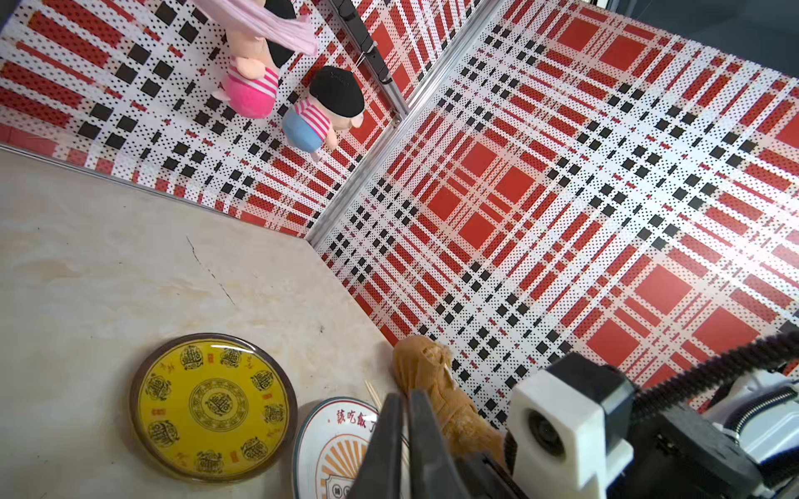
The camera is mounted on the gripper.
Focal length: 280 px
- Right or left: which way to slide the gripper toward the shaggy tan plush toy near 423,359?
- My answer: right.
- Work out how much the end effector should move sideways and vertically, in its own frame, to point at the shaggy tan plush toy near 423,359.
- The gripper should go 3.3 cm to the right and 28.7 cm down.
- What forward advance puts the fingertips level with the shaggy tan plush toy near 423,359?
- About 28.2 cm along the axis.
